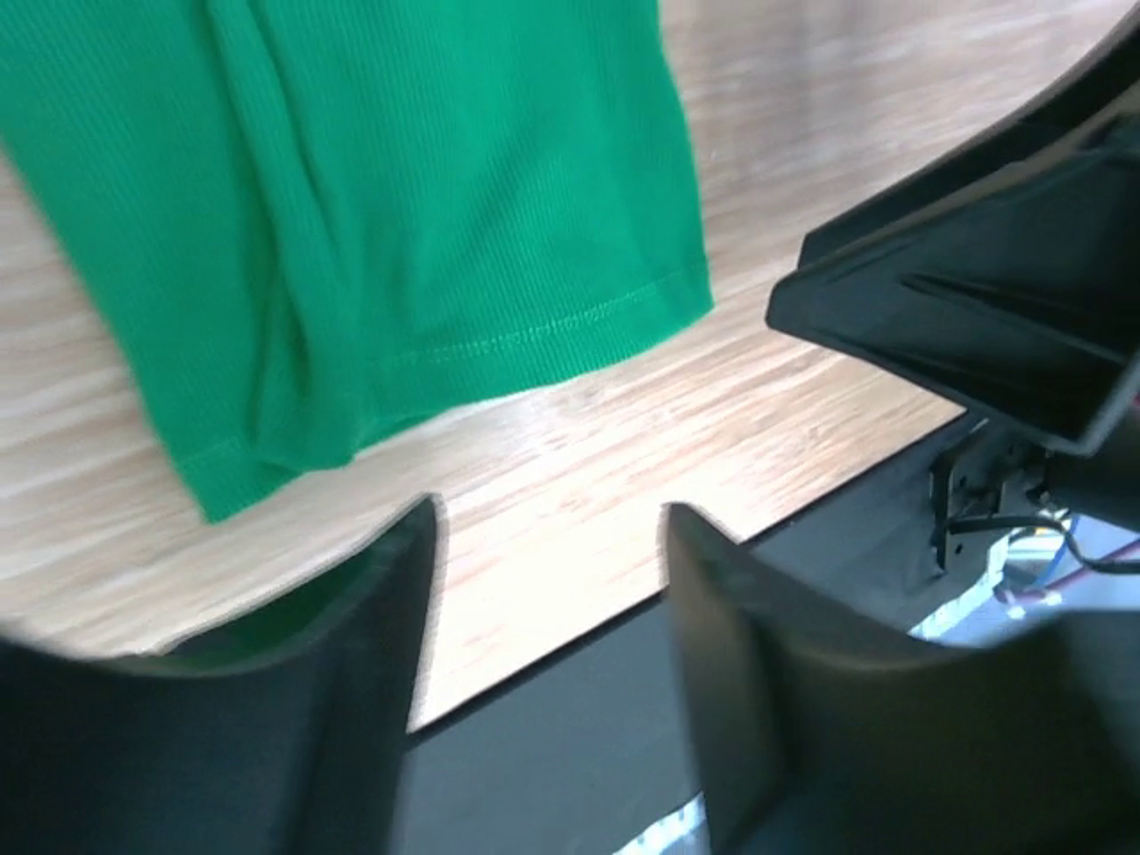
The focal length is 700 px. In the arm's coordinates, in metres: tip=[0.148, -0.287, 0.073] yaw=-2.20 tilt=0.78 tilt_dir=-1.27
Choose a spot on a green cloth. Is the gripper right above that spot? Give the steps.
Green cloth: at (346, 221)
Going straight down, the gripper lands at: (445, 443)
Error right in the image ≈ -0.029 m
Error up in the image ≈ 0.060 m
Image right, in the arm's axes = (cos(yaw), sin(yaw)) = (cos(-2.20), sin(-2.20)) = (-0.589, -0.808)
Image up, in the arm's axes = (-sin(yaw), cos(yaw)) = (0.808, -0.589)
Move = error right × image right + error up × image up = -0.029 × (-0.589, -0.808) + 0.060 × (0.808, -0.589) = (0.066, -0.012) m
Target = tip + move = (0.148, -0.287) + (0.066, -0.012) = (0.214, -0.299) m
Distance to move = √(0.066² + (-0.012)²) = 0.067 m
Lined up (within 0.02 m)? 0.067 ≥ 0.02, so no
